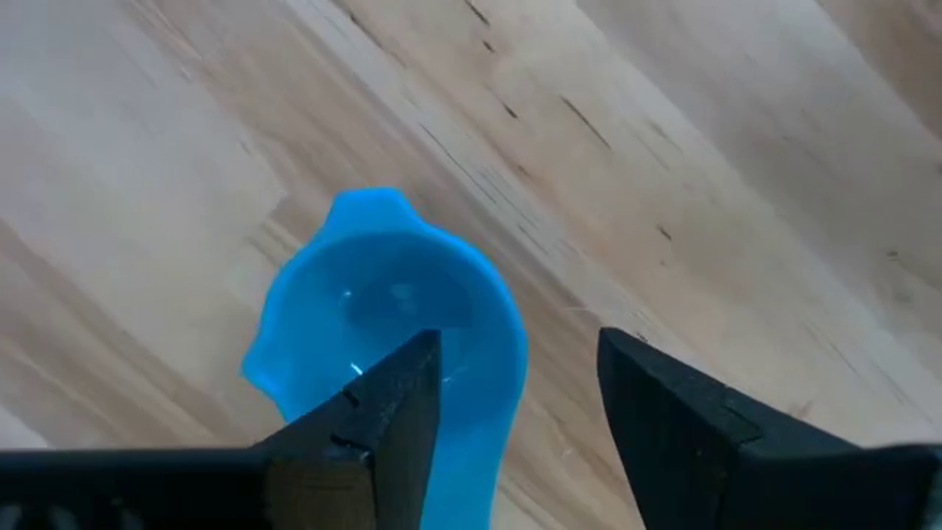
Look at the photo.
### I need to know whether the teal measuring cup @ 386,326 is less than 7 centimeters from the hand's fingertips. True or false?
True.

